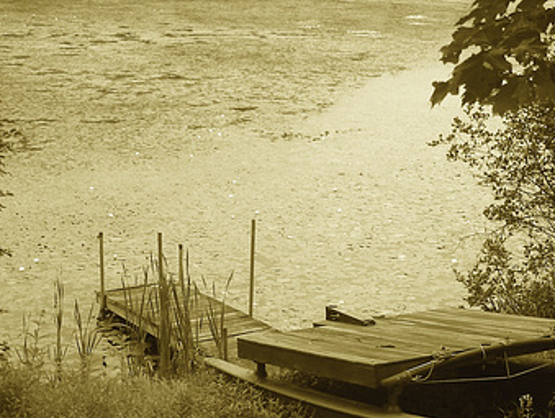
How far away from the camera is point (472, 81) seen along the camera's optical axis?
12.3ft

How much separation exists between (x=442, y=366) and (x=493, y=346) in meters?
0.31

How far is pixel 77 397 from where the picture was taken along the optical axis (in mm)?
6334

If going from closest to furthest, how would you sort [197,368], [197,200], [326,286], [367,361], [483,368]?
[367,361]
[483,368]
[197,368]
[326,286]
[197,200]

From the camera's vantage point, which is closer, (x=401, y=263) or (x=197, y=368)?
(x=197, y=368)

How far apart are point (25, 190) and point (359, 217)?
5804mm

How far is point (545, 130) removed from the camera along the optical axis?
8.68m

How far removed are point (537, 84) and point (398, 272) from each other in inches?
369

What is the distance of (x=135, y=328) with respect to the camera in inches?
387

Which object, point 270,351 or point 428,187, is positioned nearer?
point 270,351

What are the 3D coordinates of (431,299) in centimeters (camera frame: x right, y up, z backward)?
(179, -105, -1177)

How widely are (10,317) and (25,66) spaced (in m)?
20.6

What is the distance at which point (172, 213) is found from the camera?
16.4 meters

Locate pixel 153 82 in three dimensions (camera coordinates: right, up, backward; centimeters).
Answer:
(-350, 356, -2884)

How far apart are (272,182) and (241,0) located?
100 feet

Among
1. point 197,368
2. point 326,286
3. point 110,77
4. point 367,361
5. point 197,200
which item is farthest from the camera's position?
point 110,77

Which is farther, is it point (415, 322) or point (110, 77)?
point (110, 77)

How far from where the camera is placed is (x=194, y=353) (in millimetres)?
8029

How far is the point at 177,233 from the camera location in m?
15.4

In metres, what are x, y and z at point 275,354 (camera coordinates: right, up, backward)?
(-0.01, -0.84, -5.96)

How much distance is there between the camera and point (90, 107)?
25527 mm

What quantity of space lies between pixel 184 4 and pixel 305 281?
34.9 m

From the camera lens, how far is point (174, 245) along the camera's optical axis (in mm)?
14747
